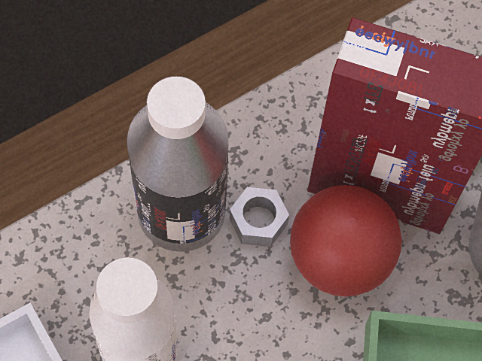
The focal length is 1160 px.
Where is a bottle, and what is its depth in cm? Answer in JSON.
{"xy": [132, 314], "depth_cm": 56.6}
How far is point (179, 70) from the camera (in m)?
1.458
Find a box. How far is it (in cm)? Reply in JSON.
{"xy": [401, 122], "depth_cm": 62.2}
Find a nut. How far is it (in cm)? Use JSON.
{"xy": [264, 201], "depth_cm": 73.2}
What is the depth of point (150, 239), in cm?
72.9
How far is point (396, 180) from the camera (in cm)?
68.7
